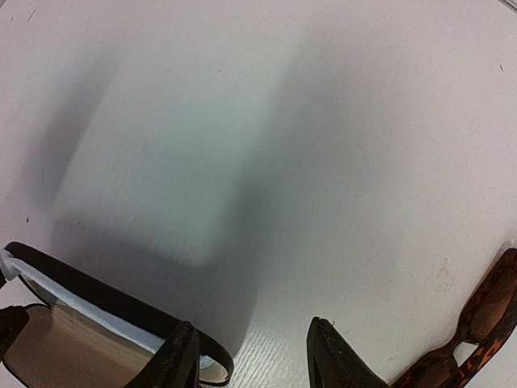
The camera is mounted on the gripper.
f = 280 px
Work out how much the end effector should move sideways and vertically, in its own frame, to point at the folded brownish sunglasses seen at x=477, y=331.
right 13.8 cm, down 4.1 cm

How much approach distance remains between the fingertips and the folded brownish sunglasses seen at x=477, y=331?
about 0.7 cm

